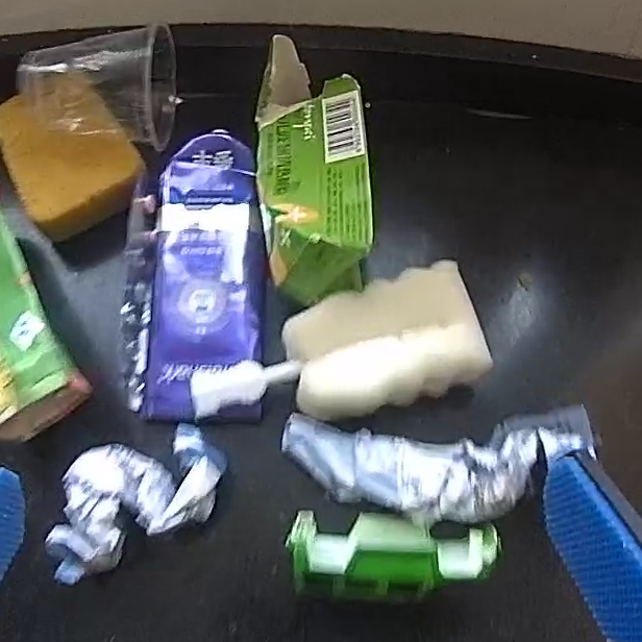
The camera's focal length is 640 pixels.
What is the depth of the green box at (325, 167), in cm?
29.4
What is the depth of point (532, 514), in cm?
24.3
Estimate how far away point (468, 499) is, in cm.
23.0
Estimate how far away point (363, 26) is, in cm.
31.9
